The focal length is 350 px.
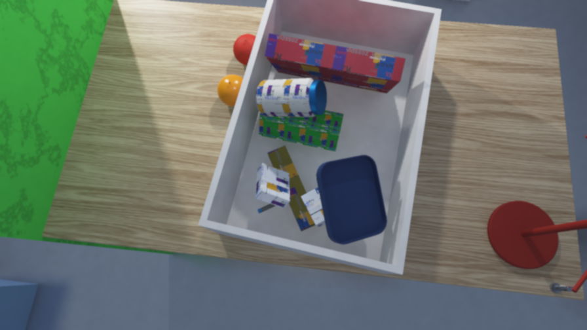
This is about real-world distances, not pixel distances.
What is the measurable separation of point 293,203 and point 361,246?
18.8 cm

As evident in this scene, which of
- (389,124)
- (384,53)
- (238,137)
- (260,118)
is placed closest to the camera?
(238,137)

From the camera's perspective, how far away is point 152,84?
978 millimetres

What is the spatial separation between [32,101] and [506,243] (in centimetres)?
112.8

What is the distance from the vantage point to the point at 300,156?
90.3 centimetres

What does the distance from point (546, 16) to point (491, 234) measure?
1.875 metres

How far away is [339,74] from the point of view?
81.8 centimetres

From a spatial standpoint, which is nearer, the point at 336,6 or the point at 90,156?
the point at 336,6

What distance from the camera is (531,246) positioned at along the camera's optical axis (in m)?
0.813

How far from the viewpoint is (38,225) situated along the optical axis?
85.5 cm

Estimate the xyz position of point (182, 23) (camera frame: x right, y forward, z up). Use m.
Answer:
(-0.323, 1.032, 0.412)

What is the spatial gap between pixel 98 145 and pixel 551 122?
1177 millimetres

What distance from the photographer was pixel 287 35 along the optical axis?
1.005m

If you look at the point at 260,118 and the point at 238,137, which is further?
the point at 260,118

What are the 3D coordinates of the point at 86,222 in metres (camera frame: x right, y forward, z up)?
(-0.512, 0.876, -0.143)

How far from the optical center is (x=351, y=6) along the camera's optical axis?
85.4 cm

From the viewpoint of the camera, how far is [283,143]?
3.001 ft
